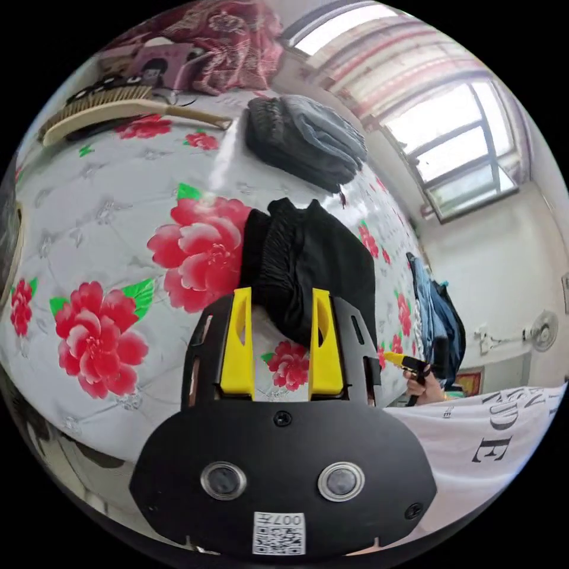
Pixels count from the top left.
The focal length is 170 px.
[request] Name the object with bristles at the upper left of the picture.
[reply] A long-handled brush
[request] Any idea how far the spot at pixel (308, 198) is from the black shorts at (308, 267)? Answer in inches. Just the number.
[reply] 9.7
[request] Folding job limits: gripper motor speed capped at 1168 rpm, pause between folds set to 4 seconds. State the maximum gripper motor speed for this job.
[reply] The gripper motor speed is capped at 1168 rpm.
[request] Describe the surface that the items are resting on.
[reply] White surface with red flowers
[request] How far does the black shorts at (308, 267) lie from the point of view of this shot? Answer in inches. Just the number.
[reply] 10.6
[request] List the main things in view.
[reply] There are folded dark clothes, a long-handled brush, a patterned red cloth, a window, a fan and a gripper with yellow fingertips.
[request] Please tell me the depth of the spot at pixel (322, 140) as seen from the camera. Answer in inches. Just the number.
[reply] 13.2
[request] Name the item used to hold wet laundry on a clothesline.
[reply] A clothespin
